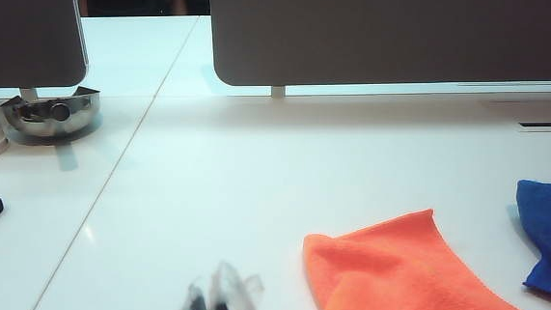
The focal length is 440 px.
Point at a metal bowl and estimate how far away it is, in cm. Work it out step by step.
Position in the image: (59, 117)
Edge pixels: (49, 98), (55, 136)
Size in pixels = sqrt((55 - 49)^2 + (136 - 98)^2) = 38 px
Physical size ≈ 5.0 cm
Depth = focal length * physical size / size in pixels = 440 * 5.0 / 38 = 57.9 cm
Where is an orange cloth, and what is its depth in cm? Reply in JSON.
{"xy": [403, 307], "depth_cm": 29.4}
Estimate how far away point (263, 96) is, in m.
0.72
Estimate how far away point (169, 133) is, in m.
0.59
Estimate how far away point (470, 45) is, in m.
0.67
